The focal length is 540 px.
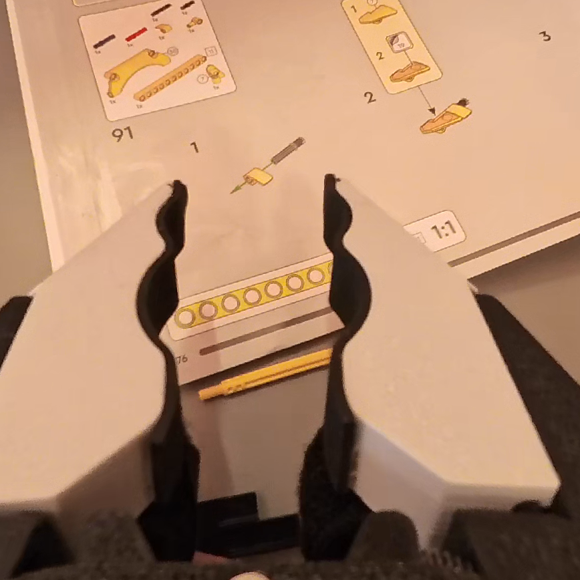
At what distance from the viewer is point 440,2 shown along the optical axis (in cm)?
22.8

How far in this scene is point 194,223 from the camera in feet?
0.645

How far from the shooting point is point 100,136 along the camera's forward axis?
20.3 centimetres

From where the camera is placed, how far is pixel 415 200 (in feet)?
0.669
